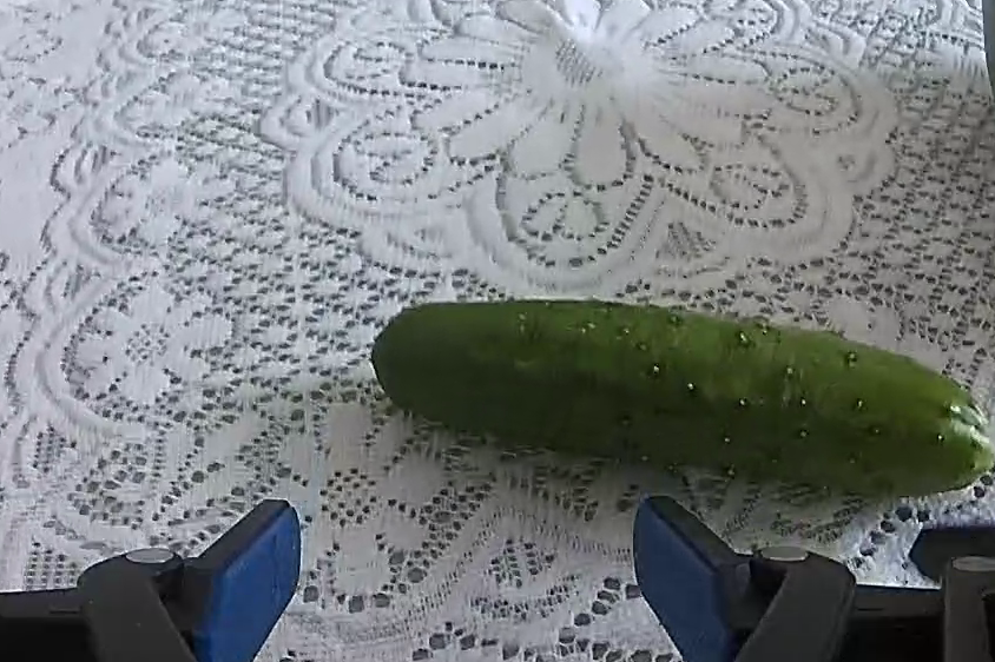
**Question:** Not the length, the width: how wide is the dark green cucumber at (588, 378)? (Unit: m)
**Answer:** It measures about 0.037 m.

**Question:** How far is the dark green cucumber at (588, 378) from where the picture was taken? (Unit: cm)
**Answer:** I'd estimate 20.2 cm.

